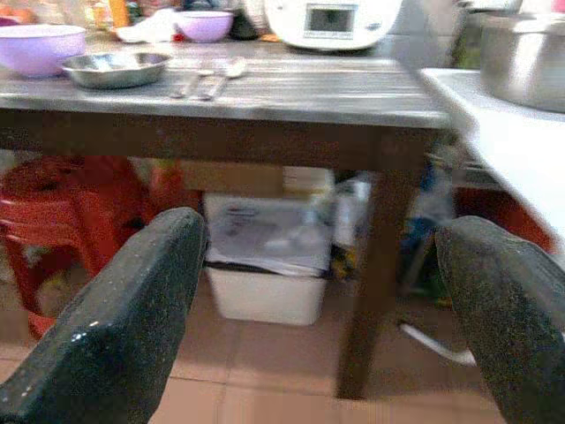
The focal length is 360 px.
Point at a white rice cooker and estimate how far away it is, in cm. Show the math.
Position in the image: (311, 24)
Opposite edges: (270, 25), (392, 25)
Span in the image = 392 - 270 = 122 px
Physical span ≈ 25.7 cm
Depth = focal length · physical span / span in the image = 360 · 25.7 / 122 = 75.8 cm
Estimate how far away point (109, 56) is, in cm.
58.3
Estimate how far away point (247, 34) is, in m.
0.929
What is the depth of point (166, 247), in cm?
7.5
